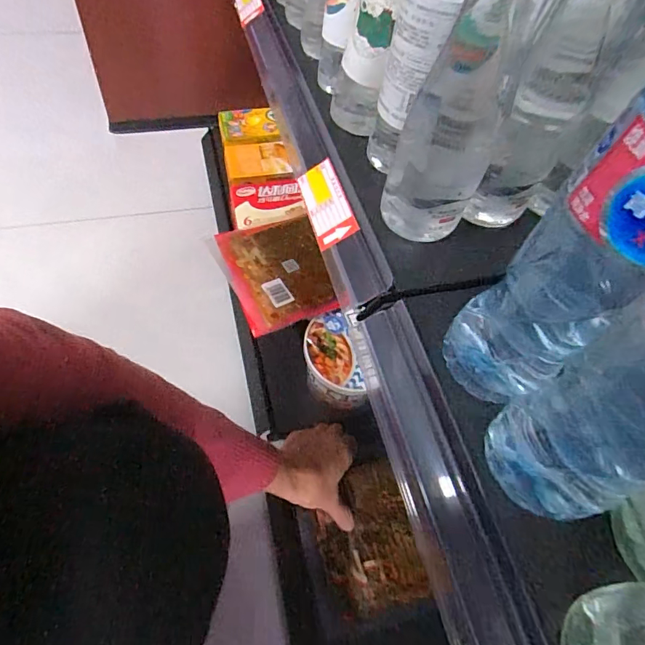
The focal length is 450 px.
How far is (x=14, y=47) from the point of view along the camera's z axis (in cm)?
106.1

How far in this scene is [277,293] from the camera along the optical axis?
54.1cm

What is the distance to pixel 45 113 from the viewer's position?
1.051 meters

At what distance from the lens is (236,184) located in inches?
28.68

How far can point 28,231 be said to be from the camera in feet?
2.549

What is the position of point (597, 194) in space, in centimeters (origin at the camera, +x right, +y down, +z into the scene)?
(10.5, -5.1, 18.2)

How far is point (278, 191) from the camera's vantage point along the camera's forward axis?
2.351 feet

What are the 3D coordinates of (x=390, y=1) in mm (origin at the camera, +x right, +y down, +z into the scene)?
(51, -243, 319)

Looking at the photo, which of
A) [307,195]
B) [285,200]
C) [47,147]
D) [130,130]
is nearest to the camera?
[307,195]

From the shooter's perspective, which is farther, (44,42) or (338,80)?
(44,42)

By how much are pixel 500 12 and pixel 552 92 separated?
0.073 m

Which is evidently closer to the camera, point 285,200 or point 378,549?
point 378,549

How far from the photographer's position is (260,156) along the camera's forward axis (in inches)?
30.69

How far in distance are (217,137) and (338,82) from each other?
0.447m

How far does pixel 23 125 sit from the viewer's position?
1.058 metres

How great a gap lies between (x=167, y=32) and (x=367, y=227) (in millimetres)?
749

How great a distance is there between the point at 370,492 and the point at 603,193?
46.9 cm

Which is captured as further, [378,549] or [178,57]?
[178,57]

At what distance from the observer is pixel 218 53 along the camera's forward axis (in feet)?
2.734

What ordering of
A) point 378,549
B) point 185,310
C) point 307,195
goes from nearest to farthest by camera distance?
point 307,195, point 378,549, point 185,310

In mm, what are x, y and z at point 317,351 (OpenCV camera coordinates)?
(-10, 30, 545)

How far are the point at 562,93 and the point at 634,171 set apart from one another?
7.10 inches

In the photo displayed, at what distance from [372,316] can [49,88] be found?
1223mm
